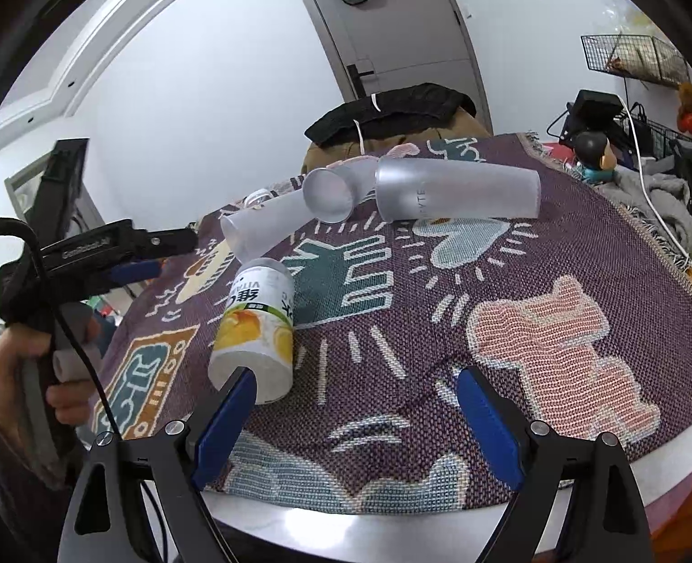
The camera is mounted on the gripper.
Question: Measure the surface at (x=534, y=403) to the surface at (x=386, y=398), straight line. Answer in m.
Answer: 0.096 m

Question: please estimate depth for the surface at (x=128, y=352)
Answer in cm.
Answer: 34.6 cm

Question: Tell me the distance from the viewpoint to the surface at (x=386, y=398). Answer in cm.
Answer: 16.8 cm

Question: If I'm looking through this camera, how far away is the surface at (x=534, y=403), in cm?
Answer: 12.7 cm

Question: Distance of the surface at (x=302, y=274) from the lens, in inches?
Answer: 12.9 in

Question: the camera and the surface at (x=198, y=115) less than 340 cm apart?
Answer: yes

